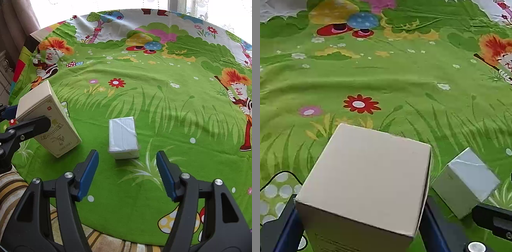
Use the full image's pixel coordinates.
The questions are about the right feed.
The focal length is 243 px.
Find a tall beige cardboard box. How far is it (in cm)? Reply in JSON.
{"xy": [365, 202], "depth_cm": 9.4}
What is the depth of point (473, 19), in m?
0.438
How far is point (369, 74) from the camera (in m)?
0.313
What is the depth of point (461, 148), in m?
0.251
